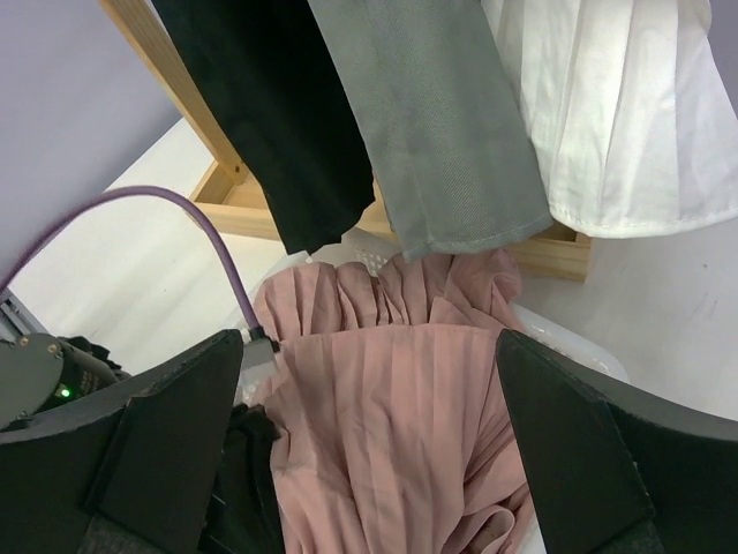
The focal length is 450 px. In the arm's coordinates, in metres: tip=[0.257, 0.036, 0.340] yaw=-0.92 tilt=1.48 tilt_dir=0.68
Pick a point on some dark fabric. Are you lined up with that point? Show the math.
Dark fabric: at (255, 54)
Spot straight below the gripper: (445, 470)
Gap right in the image ≈ -0.066 m
Gap up in the image ≈ 0.187 m
Image right, in the arm's axes = (cos(yaw), sin(yaw)) = (cos(-0.92), sin(-0.92)) = (0.606, -0.796)
Image up, in the arm's axes = (-sin(yaw), cos(yaw)) = (0.796, 0.606)
Move = gap right × image right + gap up × image up = -0.066 × (0.606, -0.796) + 0.187 × (0.796, 0.606) = (0.109, 0.166) m
Goal = tip + move = (0.257, 0.036) + (0.109, 0.166) = (0.366, 0.202) m
Distance to move = √(0.109² + 0.166²) = 0.199 m
Lined up (within 0.02 m)? 0.199 ≥ 0.02, so no
